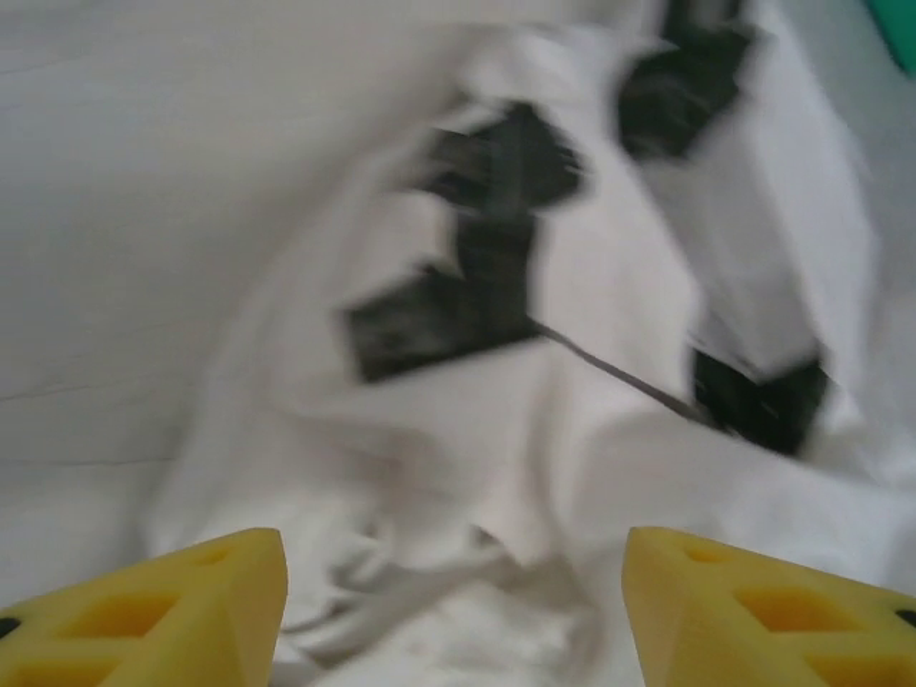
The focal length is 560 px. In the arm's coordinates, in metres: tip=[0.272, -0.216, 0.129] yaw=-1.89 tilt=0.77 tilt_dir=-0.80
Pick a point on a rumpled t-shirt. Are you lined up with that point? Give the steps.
Rumpled t-shirt: at (573, 458)
Going straight down, the gripper lands at: (342, 519)
Offset right in the picture ≈ 0.067 m
Offset up in the picture ≈ 0.016 m
Picture right, in the arm's axes = (cos(yaw), sin(yaw)) = (cos(-1.89), sin(-1.89)) = (-0.314, -0.949)
Picture up, in the arm's axes = (-sin(yaw), cos(yaw)) = (0.949, -0.314)
Move = offset right * picture right + offset up * picture up = 0.067 * (-0.314, -0.949) + 0.016 * (0.949, -0.314) = (-0.006, -0.069) m
New position = tip + move = (0.272, -0.216) + (-0.006, -0.069) = (0.266, -0.285) m
Distance to move = sqrt((-0.006)^2 + (-0.069)^2) = 0.069 m
Lined up (within 0.02 m)? 0.069 >= 0.02, so no
